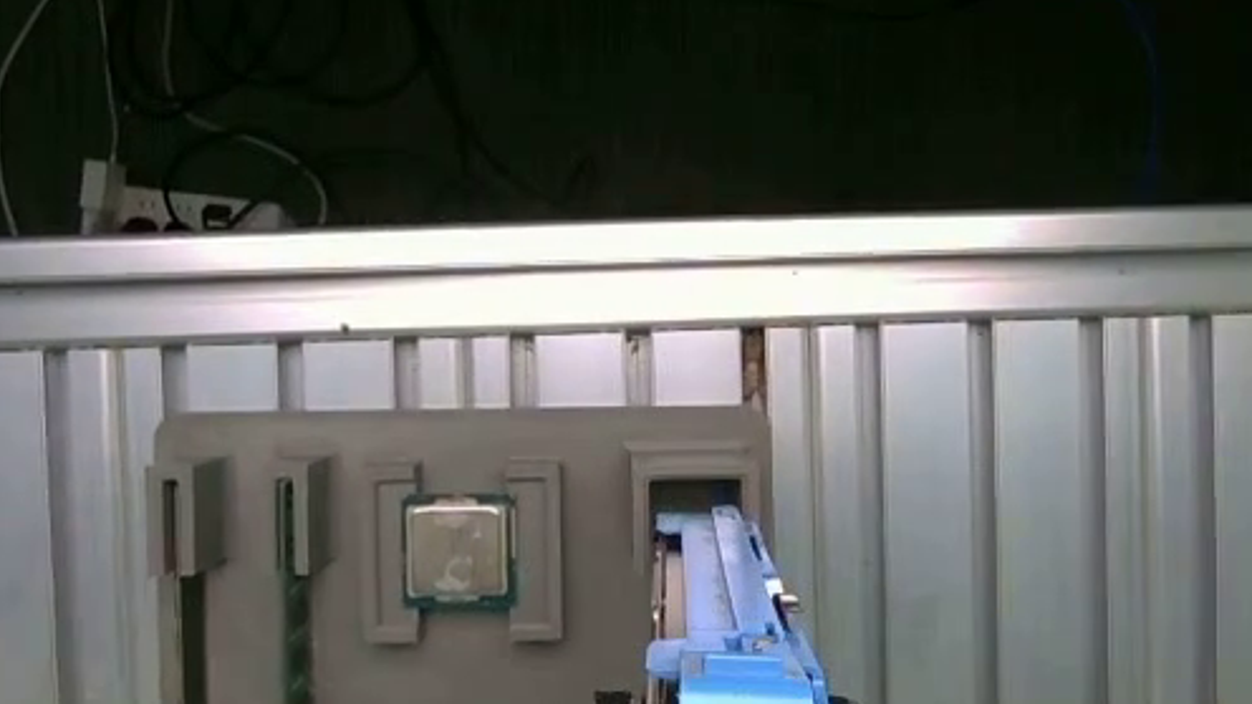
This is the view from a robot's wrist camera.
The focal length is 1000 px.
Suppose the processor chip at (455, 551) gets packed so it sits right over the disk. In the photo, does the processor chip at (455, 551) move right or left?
Right
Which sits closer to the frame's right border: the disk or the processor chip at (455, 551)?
The disk
